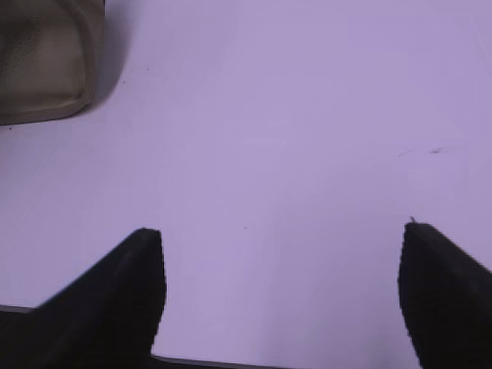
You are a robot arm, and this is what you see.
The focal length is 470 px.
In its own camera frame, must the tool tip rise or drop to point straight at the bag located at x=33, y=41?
Up
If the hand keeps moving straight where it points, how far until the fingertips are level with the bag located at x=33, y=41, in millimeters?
266 mm
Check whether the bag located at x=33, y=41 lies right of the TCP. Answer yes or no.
No
